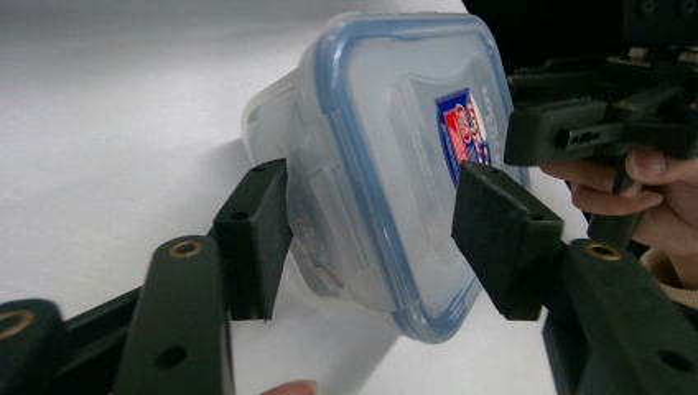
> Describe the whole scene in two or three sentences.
A translucent plastic food container with a blue-edged lid is tilted between the black jaws of a gripper, above a white surface. On the right, a hand is holding another black gripper-like device close to the container. A fingertip is also visible at the bottom edge.
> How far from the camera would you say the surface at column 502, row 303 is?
83 mm
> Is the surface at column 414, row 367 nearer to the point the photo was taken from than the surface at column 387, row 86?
nope
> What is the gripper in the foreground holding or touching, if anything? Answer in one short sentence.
Its jaws are around a clear plastic container with a lid.
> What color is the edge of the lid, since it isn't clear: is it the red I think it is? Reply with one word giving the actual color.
Blue
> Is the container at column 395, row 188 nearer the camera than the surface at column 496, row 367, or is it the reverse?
the container at column 395, row 188
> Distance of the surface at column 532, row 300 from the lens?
80 mm
